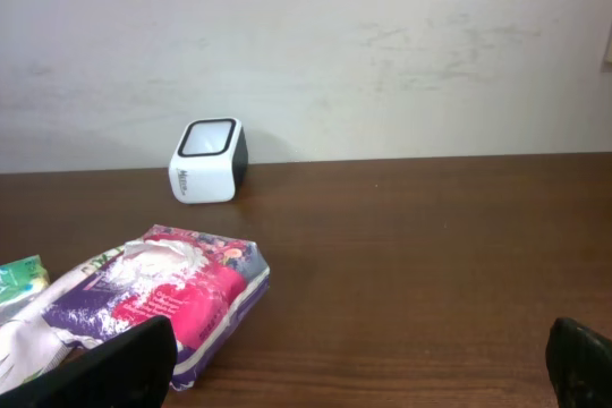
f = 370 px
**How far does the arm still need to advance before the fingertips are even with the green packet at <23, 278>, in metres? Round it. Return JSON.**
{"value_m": 0.19}

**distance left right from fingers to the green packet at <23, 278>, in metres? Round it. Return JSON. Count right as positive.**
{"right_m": -0.30}

